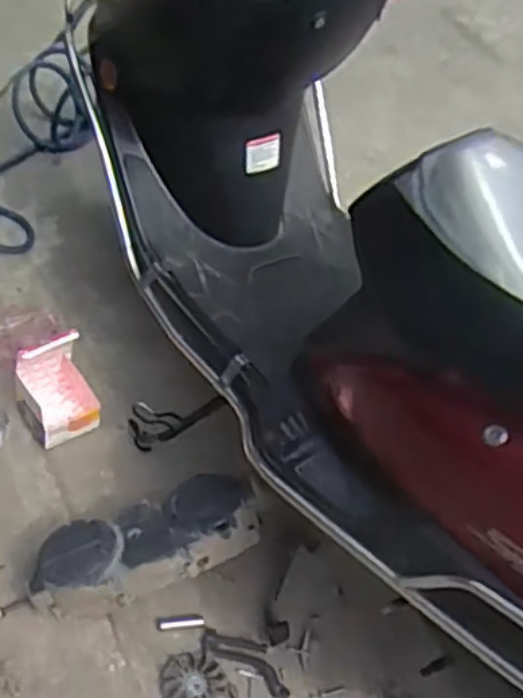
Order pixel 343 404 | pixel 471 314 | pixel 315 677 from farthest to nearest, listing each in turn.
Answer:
pixel 315 677
pixel 343 404
pixel 471 314

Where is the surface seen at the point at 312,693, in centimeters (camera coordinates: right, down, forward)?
(8.2, 53.9, 127.1)

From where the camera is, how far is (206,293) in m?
1.383

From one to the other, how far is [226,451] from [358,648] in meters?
0.387

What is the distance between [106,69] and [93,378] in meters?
0.513

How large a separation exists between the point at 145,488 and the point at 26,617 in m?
0.308

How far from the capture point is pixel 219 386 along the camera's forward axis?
1.292 m

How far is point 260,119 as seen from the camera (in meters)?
1.356

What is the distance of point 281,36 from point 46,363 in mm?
627

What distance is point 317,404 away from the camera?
3.863 feet

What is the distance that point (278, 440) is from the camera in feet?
3.778

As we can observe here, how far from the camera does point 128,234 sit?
1440 millimetres

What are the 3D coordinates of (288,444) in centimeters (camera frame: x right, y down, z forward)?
(3.5, 13.0, 113.3)

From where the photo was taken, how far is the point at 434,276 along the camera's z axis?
1017mm

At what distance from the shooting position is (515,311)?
3.023 feet

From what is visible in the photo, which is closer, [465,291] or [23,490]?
[465,291]

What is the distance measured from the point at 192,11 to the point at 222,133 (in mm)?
228

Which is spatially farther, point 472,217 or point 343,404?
point 343,404

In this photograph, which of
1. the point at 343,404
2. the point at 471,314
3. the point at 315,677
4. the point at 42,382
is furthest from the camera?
the point at 42,382

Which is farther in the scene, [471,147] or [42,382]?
[42,382]

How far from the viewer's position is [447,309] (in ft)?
3.298

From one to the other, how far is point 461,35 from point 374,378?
1614 mm

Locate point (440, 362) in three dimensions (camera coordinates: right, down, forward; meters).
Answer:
(0.202, 0.020, 1.015)
